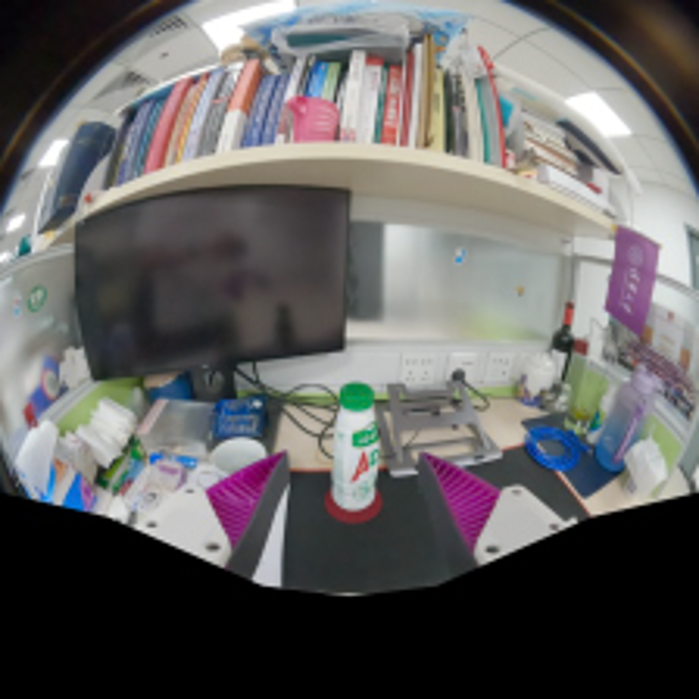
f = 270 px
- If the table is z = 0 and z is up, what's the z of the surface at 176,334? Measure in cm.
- approx. 23.0 centimetres
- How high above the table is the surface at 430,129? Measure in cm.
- approx. 55.6 centimetres
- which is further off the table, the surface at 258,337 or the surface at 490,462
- the surface at 258,337
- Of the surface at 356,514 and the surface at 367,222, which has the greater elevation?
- the surface at 367,222
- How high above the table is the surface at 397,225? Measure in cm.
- approx. 41.7 centimetres
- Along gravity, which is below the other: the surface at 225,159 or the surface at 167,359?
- the surface at 167,359
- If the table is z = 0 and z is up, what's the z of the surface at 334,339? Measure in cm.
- approx. 18.0 centimetres
